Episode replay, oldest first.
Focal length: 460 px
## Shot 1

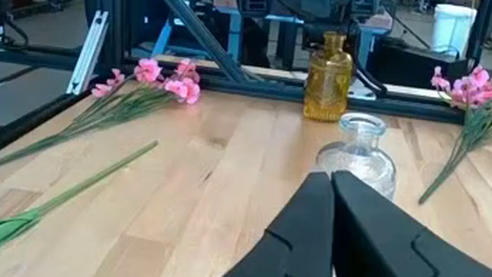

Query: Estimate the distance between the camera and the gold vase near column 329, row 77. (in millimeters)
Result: 664 mm
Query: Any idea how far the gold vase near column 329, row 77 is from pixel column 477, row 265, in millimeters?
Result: 617 mm
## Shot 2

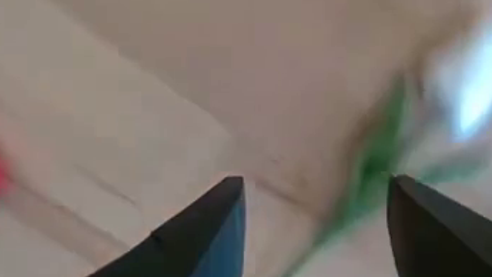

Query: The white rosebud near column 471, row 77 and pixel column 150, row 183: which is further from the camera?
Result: pixel column 150, row 183
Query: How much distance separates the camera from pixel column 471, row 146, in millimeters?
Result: 222 mm
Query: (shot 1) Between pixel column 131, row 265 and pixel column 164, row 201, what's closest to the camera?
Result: pixel column 131, row 265
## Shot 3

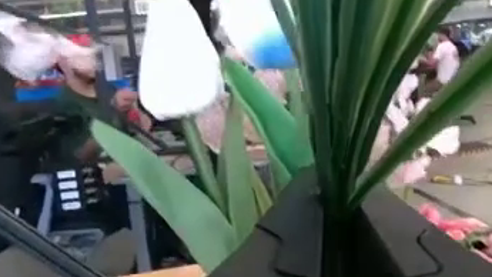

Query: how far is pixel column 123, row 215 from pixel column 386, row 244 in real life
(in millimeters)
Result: 1972 mm
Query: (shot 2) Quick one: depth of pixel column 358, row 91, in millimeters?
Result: 217 mm
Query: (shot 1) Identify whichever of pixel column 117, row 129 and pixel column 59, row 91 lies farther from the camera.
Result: pixel column 59, row 91
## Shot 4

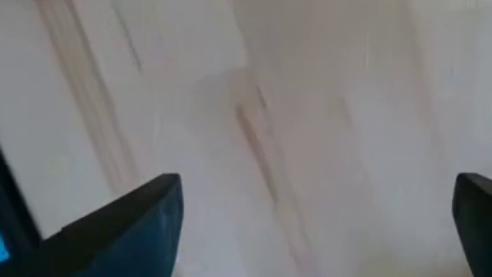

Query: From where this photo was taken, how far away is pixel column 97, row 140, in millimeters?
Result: 314 mm
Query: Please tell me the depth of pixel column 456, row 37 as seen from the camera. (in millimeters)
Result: 247 mm
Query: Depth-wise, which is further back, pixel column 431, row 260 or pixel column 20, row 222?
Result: pixel column 20, row 222
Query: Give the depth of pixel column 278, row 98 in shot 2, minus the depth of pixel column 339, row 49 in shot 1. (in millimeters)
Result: -430 mm
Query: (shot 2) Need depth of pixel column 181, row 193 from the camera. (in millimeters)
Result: 252 mm
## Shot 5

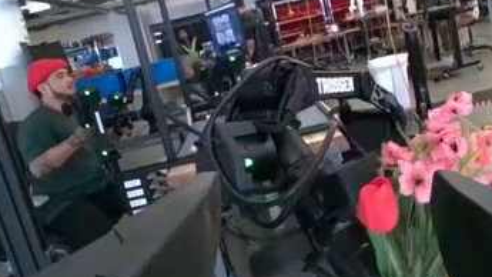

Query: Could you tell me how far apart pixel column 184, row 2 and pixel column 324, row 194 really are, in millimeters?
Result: 4694 mm
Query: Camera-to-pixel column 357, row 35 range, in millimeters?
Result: 4900 mm
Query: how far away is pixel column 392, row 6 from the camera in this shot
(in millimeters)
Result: 4851 mm
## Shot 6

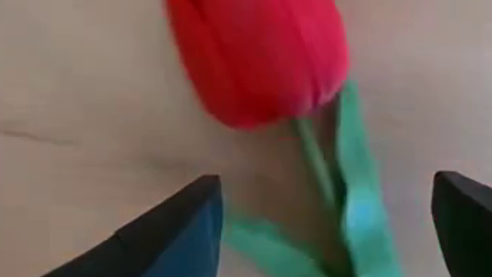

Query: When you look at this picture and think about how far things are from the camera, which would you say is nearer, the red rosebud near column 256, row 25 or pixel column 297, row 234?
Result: the red rosebud near column 256, row 25
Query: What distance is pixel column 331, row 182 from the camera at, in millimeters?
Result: 130 mm
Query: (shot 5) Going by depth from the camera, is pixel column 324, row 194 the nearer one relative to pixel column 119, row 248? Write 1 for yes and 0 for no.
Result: 0
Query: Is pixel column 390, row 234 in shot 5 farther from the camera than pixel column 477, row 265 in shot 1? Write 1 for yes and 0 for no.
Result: 1
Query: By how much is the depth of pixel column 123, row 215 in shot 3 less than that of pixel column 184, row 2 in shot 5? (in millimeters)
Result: 2906 mm
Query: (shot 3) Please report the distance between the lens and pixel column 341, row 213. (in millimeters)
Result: 88 mm
